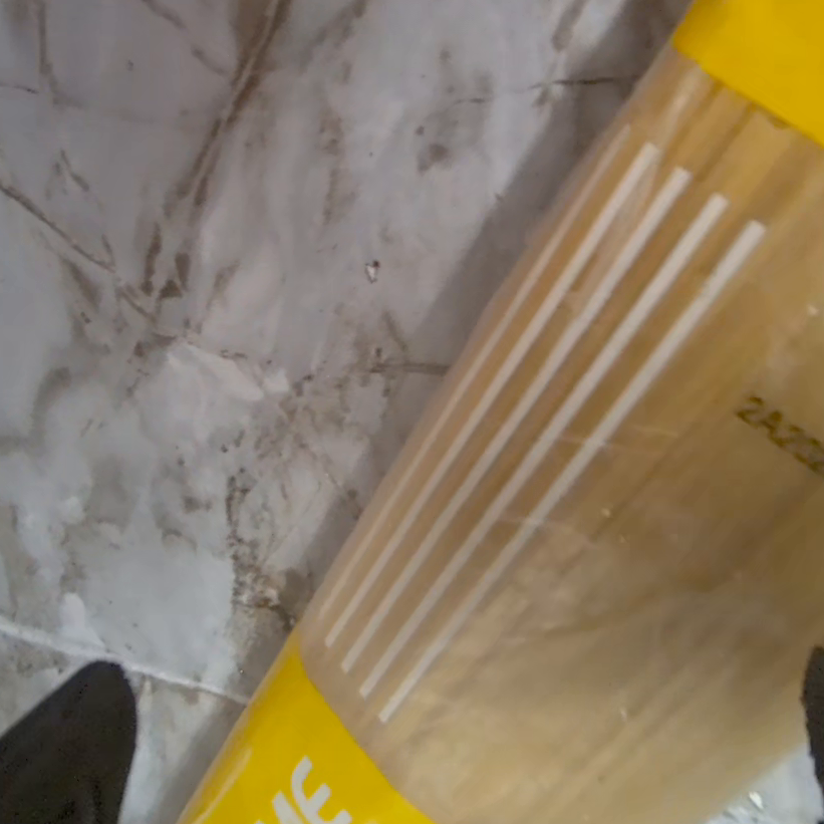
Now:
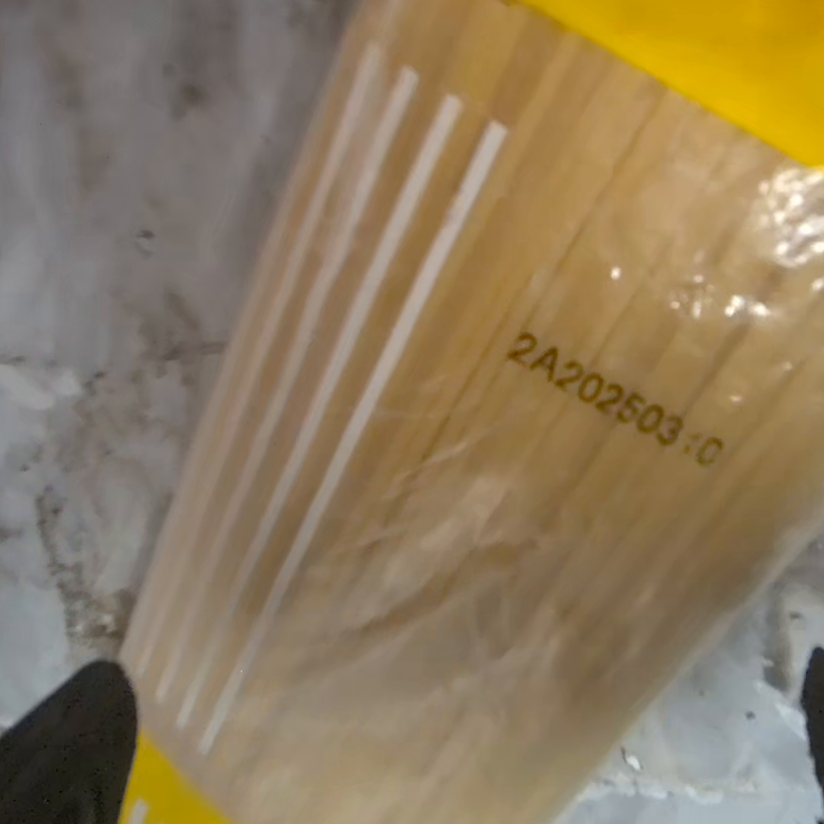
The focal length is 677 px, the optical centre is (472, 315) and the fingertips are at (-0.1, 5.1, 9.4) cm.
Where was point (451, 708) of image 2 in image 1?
[617, 714]
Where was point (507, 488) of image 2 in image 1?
[711, 525]
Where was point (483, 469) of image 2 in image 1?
[691, 505]
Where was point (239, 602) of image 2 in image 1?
[443, 592]
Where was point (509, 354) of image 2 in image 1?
[735, 412]
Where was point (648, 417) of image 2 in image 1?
out of view
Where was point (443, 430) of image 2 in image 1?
[659, 467]
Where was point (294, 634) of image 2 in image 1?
[486, 627]
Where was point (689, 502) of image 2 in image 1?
out of view
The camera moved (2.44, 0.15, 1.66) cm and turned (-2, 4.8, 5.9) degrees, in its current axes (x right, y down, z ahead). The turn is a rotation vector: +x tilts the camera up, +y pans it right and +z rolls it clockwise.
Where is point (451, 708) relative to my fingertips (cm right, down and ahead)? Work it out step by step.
In image 1: (617, 714)
Lens distortion: small
With the camera's turn undone = (617, 714) rotated by (2, -4.8, -5.9) degrees = (594, 663)
Parallax in x = 594 − 451 = 143 px
Pixels from centre = 594 − 472 = 122 px
Depth = (focal length × move right − pixels from centre × move ahead) ÷ parallax = (677 × 2.44 − 122 × 1.66) ÷ 143 = (1651.88 − 202.52) ÷ 143 = 1449.36 ÷ 143 = 10.1 cm
Right of the camera ≈ -0.3 cm
Down from the camera ≈ 5.5 cm
Offset = (right, down, depth) − fingertips = (-0.3, 5.5, 10.1) − (-0.1, 5.1, 9.4) = (-0.2, 0.4, 0.7) cm
Between the fingers? yes
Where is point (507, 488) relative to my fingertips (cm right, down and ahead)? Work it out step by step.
In image 1: (711, 525)
Lens distortion: small
With the camera's turn undone = (711, 525) rotated by (2, -4.8, -5.9) degrees = (665, 472)
Parallax in x = 665 − 507 = 158 px
Pixels from centre = 665 − 472 = 193 px
Depth = (focal length × move right − pixels from centre × move ahead) ÷ parallax = (677 × 2.44 − 193 × 1.66) ÷ 158 = (1651.88 − 320.38) ÷ 158 = 1331.5 ÷ 158 = 8.4 cm
Right of the camera ≈ 0.4 cm
Down from the camera ≈ 2.0 cm
Offset = (right, down, depth) − fingertips = (0.4, 2.0, 8.4) − (-0.1, 5.1, 9.4) = (0.5, -3.1, -1.0) cm
Between the fingers? no
